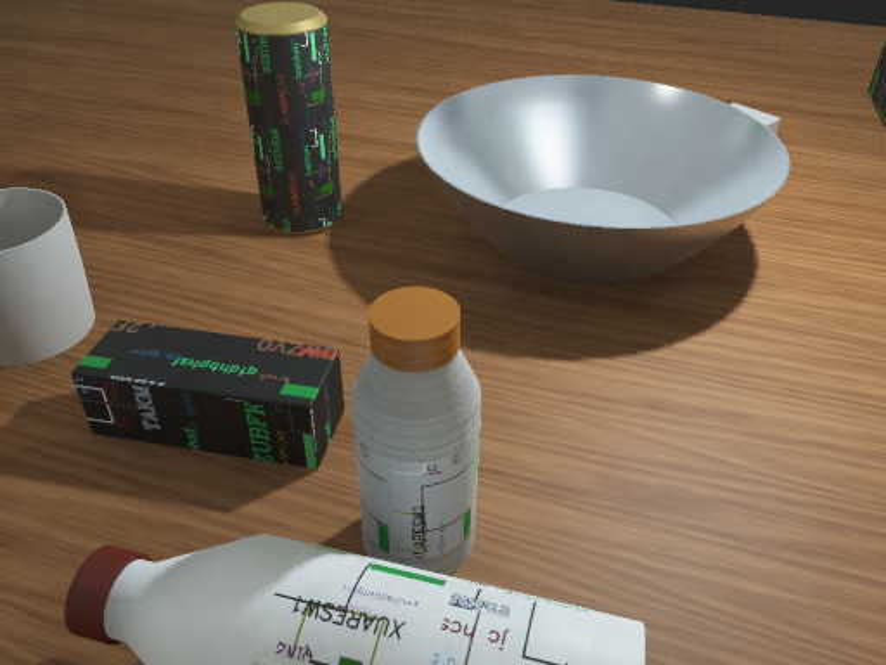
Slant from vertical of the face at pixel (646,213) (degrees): 89
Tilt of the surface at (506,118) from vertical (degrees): 35
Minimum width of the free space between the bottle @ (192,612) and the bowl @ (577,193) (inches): 7.9
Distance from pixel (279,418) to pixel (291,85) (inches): 8.4
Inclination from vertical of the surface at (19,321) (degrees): 2
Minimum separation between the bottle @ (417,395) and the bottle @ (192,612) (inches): 0.8
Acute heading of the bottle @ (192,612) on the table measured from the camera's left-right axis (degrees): 15
